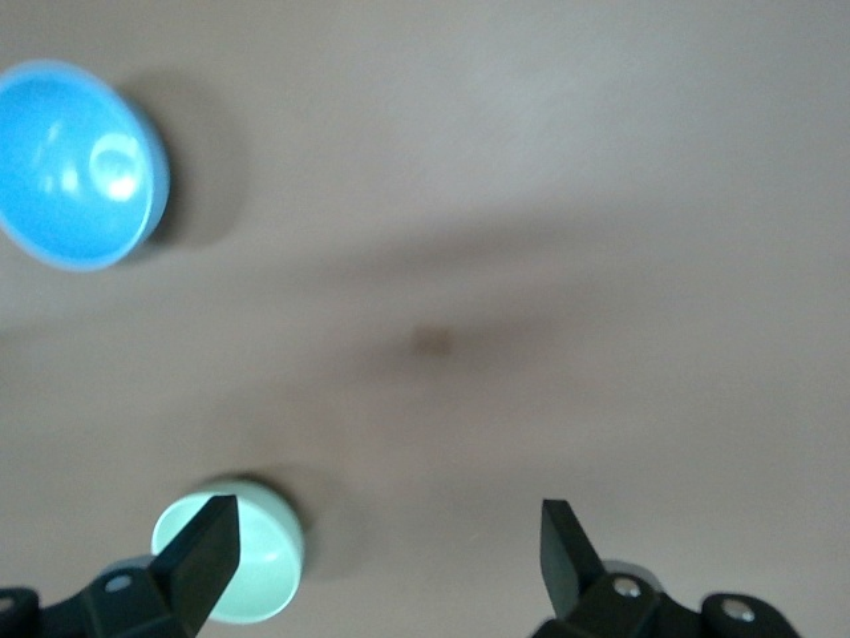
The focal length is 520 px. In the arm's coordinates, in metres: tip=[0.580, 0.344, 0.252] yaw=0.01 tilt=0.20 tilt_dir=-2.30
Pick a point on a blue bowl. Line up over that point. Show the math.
Blue bowl: at (84, 165)
Where the gripper would land: (455, 311)
Offset right in the picture ≈ -0.283 m
Offset up in the picture ≈ 0.117 m
Picture right, in the arm's axes = (cos(yaw), sin(yaw)) = (cos(0.01), sin(0.01)) = (1.000, 0.010)
Picture up, in the arm's axes = (-sin(yaw), cos(yaw)) = (-0.010, 1.000)
Move = offset right × picture right + offset up × picture up = -0.283 × (1.000, 0.010) + 0.117 × (-0.010, 1.000) = (-0.284, 0.114) m
New position = tip + move = (0.580, 0.344) + (-0.284, 0.114) = (0.296, 0.458) m
Length of the move = √((-0.284)² + 0.114²) = 0.306 m
Lined up already (within 0.02 m)? 0.306 ≥ 0.02, so no
